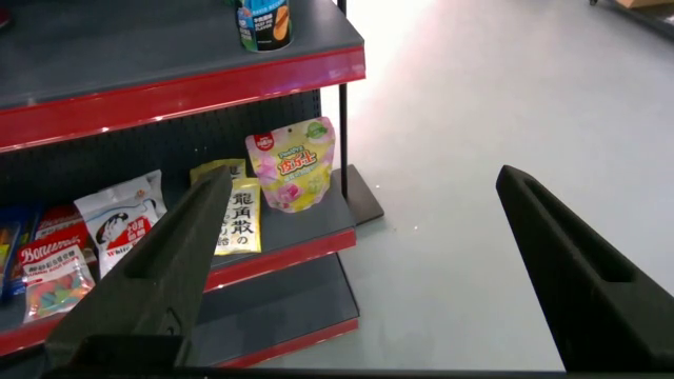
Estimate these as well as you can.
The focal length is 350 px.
**From the camera, how far is the spot at pixel (489, 362)? Tell me briefly.**
It's about 44.0 in away.

**How far is the spot at pixel (508, 286) located from the spot at pixel (187, 171)? Tell me briefly.**
Around 46.0 in.

**Tell me if the spot at pixel (515, 106) is farther away than the spot at pixel (508, 286). (yes/no)**
yes

**Determine whether the spot at pixel (112, 254) is located at a distance greater than 60 in from the camera. (yes/no)**
no

**Need depth of the spot at pixel (154, 200) from the camera. Tell me briefly.**
Depth: 30.1 in.

